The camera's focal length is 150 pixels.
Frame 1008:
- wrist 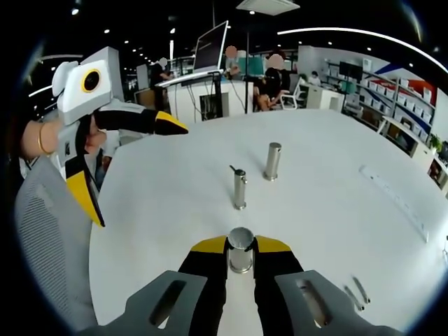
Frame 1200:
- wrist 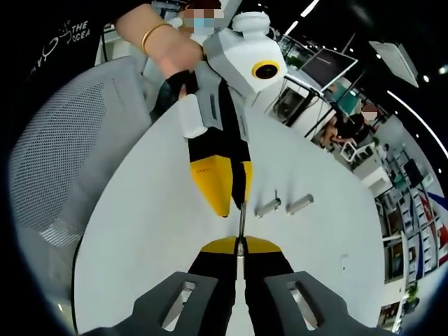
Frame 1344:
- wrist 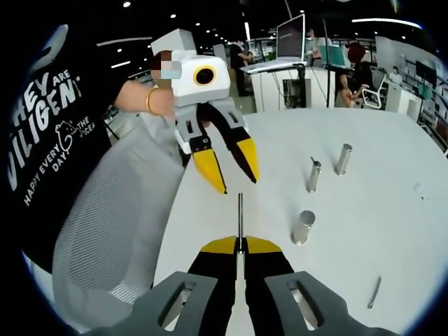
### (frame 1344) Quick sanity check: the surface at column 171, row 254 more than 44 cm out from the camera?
no

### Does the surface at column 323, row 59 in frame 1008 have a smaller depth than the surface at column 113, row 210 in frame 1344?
no

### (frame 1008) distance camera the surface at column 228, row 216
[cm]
20.1 cm

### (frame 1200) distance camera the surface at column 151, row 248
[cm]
17.0 cm

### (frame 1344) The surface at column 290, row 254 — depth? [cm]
17.5 cm

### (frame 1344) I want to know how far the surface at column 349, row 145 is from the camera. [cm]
21.1 cm

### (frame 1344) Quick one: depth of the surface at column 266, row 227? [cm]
21.6 cm

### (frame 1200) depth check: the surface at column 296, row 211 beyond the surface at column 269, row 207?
yes

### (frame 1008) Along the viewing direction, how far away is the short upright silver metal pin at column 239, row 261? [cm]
11.9 cm

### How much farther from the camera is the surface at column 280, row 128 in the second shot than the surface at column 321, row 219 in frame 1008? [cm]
31.0 cm

